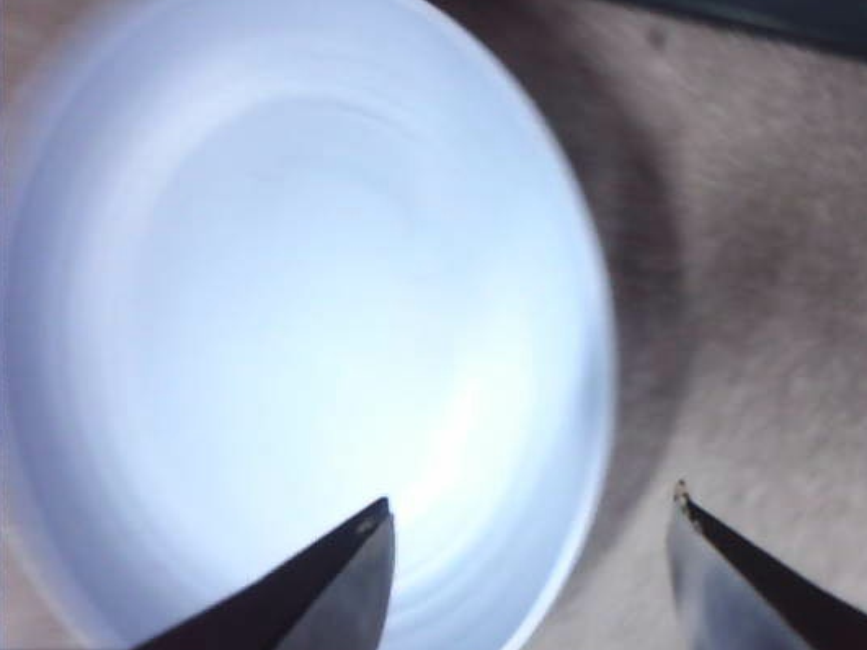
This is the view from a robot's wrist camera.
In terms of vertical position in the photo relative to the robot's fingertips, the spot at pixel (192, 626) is further down.
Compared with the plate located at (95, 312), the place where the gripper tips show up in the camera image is lower.
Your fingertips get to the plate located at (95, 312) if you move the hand 0.14 m left, 0.01 m up and 0.12 m forward.
